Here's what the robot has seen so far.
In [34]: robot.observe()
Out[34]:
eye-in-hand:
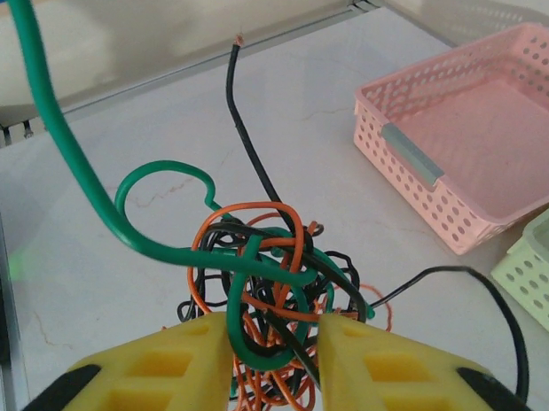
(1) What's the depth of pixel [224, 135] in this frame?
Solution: 47.6 centimeters
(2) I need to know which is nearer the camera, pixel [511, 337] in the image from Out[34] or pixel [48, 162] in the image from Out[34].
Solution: pixel [511, 337] in the image from Out[34]
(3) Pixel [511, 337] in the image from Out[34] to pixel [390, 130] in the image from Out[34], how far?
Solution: 22.3 centimeters
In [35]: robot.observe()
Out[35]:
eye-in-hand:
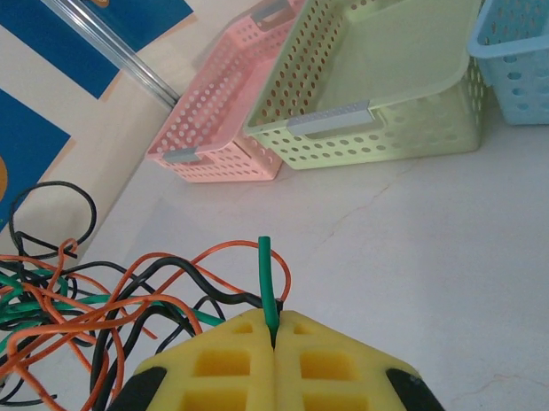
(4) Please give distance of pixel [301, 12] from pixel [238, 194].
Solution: 24.0 centimeters
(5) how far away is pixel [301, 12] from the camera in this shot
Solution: 42.9 centimeters
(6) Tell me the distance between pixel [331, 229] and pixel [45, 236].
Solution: 66.0 centimeters
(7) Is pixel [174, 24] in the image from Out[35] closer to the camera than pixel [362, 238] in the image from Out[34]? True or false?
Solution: false
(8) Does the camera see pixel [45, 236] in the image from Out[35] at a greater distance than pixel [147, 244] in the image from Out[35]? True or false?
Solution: true
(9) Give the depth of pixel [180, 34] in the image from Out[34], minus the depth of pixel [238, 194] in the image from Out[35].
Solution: 14.9 centimeters
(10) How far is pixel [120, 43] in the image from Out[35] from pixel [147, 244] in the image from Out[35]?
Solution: 53.9 centimeters
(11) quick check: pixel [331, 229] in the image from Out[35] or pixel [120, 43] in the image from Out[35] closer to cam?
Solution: pixel [331, 229] in the image from Out[35]
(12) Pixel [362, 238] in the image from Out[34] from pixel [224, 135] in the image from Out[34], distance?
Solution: 23.0 centimeters
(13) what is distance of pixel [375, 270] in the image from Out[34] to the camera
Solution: 35.8 centimeters
